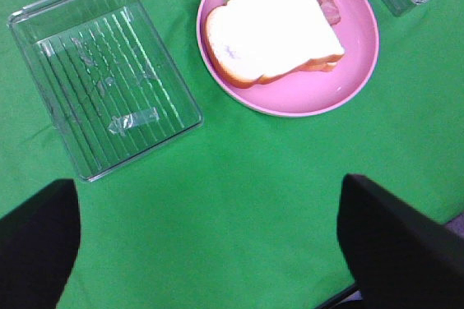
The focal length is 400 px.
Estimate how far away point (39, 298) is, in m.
0.094
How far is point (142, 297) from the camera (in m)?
0.400
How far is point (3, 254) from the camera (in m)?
0.078
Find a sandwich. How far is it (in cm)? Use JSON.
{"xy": [271, 32], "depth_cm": 43.4}
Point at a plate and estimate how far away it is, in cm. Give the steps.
Pixel: (303, 94)
Endpoints: (197, 33), (378, 33)
Apparent size = 378 - 197 = 181 px
True size ≈ 21.0 cm
Depth = focal length * true size / apparent size = 400 * 21.0 / 181 = 46.4 cm
